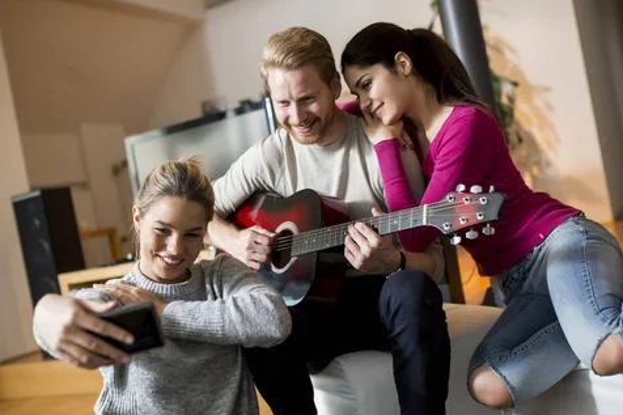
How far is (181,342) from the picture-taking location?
1.33 m

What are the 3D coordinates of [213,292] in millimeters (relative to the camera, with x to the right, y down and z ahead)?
(-186, 162, 1405)

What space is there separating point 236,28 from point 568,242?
5546mm

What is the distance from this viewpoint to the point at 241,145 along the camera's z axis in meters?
3.55

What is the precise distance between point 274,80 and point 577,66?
14.4 ft

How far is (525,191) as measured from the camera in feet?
5.19

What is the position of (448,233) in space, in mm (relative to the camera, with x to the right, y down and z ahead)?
(257, 49, 1397)

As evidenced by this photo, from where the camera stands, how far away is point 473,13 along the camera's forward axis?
9.55ft

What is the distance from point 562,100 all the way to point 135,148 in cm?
326

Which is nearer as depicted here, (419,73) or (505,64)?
(419,73)

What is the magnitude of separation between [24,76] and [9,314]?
7.25 feet

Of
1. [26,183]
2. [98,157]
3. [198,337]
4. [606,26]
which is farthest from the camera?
[606,26]

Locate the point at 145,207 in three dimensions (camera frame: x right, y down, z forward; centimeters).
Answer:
(-31, 0, 138)

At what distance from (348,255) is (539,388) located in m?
0.44

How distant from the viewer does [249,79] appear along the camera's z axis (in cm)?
659

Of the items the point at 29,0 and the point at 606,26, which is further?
the point at 606,26

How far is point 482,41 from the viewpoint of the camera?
292 cm

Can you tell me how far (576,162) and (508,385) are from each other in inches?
178

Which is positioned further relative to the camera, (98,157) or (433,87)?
(98,157)

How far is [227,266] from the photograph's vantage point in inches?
56.9

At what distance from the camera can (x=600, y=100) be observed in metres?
6.03

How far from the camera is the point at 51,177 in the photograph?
5847 millimetres

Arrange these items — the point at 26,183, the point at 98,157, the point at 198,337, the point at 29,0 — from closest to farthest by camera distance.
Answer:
the point at 198,337, the point at 26,183, the point at 29,0, the point at 98,157
